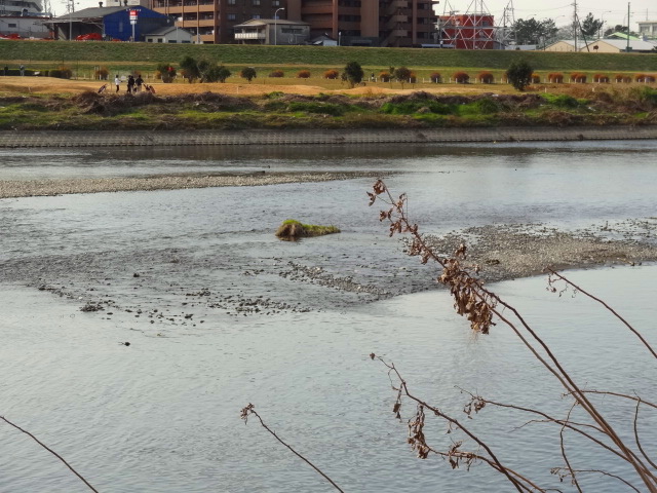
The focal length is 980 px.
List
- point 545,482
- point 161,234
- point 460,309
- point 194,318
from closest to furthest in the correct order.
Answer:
point 460,309 → point 545,482 → point 194,318 → point 161,234

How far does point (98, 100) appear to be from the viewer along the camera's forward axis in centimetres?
7312

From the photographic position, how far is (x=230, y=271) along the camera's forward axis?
82.9 feet

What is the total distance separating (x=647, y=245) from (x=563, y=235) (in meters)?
2.67

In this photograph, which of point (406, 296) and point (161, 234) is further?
point (161, 234)

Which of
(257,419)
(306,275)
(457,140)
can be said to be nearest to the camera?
(257,419)

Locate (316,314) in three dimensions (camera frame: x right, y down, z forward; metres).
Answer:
(-0.25, 1.45, 20.77)

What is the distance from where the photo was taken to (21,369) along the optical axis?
17.2 metres

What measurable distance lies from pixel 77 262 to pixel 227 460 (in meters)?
14.2

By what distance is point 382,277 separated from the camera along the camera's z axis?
80.4ft

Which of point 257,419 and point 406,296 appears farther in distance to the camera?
point 406,296

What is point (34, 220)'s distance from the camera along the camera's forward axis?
33625 mm

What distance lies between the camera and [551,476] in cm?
1294

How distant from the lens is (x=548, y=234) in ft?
102

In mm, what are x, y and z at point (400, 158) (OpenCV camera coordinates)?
(4520, -5482, 61031)

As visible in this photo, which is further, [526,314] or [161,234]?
[161,234]

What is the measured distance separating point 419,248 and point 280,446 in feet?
32.9

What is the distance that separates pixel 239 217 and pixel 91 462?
22.3 m

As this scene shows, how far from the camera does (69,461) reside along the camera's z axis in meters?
13.4

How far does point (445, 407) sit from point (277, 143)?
58.8 meters

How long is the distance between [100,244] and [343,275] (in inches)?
332

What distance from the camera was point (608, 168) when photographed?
54281 millimetres

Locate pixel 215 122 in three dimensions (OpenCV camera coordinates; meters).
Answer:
(-8.52, -9.29, 73.38)
